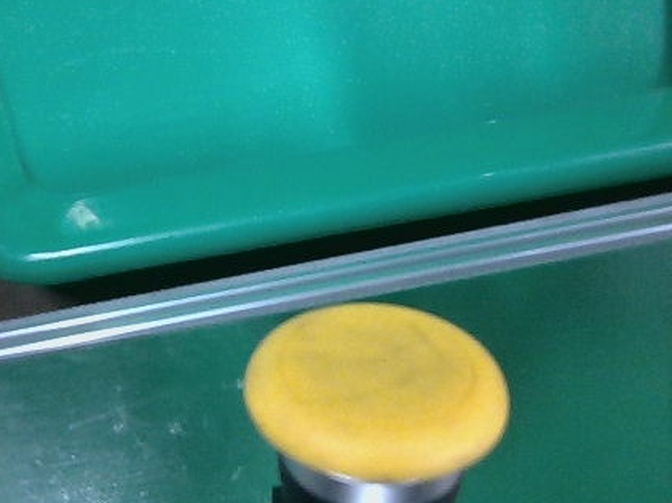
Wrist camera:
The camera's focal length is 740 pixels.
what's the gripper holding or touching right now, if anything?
i can't see any gripper fingers or jaws holding anything here.

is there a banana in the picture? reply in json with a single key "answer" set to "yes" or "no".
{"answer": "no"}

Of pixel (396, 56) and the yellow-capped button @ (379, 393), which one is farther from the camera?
That's pixel (396, 56).

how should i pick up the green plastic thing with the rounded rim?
grip it by its rounded rim and lift it slowly and level in case there's something in it.

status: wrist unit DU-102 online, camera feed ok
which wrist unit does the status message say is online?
DU-102

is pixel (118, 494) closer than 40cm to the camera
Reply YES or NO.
YES

